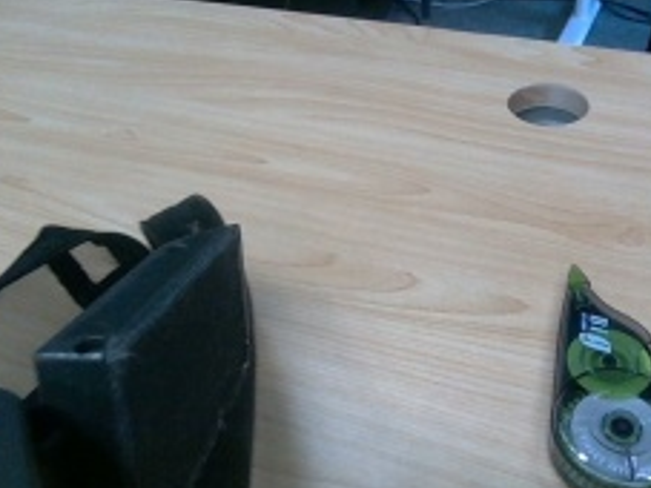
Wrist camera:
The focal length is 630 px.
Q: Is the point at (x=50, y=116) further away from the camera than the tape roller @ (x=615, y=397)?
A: yep
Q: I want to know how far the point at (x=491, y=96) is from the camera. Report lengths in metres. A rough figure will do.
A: 0.39 metres
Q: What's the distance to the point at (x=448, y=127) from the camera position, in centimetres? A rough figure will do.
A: 37 centimetres
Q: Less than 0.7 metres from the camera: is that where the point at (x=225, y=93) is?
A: yep
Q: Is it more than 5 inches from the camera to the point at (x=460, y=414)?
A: yep
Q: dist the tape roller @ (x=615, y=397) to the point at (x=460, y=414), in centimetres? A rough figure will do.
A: 6 centimetres
